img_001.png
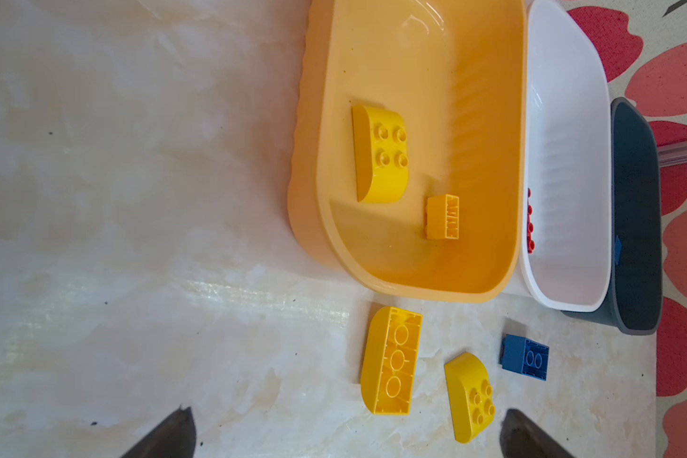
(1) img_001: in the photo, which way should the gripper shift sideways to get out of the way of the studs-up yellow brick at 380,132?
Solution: Left
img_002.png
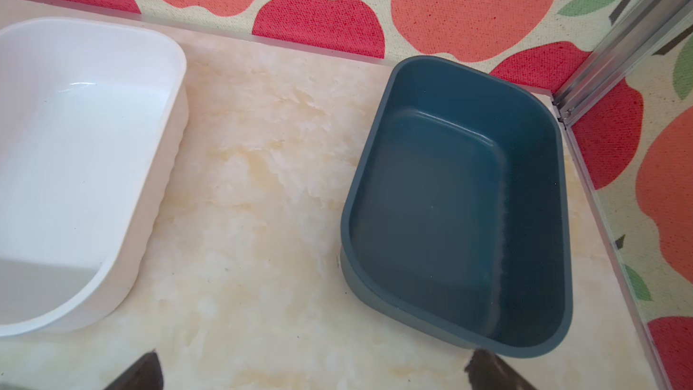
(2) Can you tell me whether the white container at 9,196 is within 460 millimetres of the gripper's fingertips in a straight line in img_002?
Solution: Yes
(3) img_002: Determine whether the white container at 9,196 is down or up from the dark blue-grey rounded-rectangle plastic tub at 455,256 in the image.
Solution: Up
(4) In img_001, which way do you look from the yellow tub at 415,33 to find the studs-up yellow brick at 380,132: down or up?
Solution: Down
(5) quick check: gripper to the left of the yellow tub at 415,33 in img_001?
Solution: Yes
